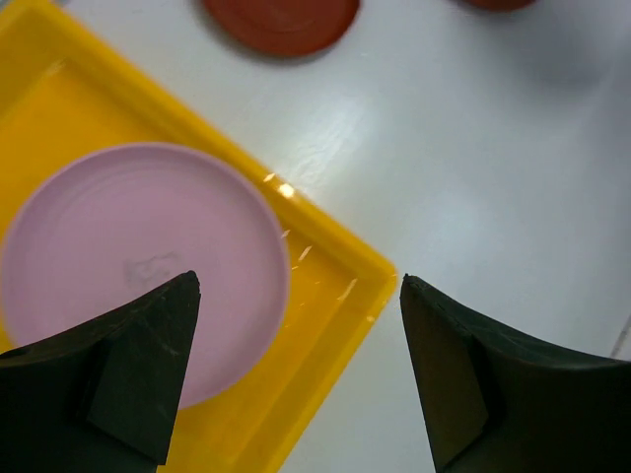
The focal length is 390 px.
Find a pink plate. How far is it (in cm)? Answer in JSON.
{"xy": [139, 214], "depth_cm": 29.6}
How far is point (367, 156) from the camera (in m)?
0.407
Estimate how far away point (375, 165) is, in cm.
40.8
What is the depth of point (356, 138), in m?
0.405
